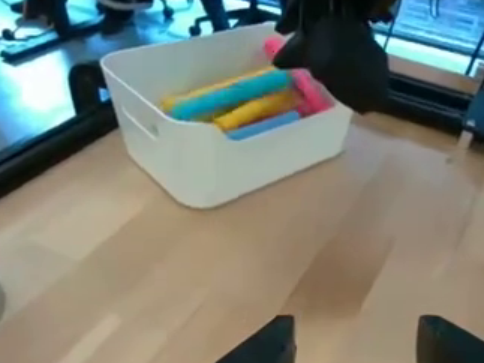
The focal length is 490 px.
The white bin at x=209, y=168 left of the gripper? Format: JSON
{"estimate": true}
How far does the hand need to go straight ahead to be even with the white bin at x=209, y=168 in inches? Format: JSON
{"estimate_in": 10.4}
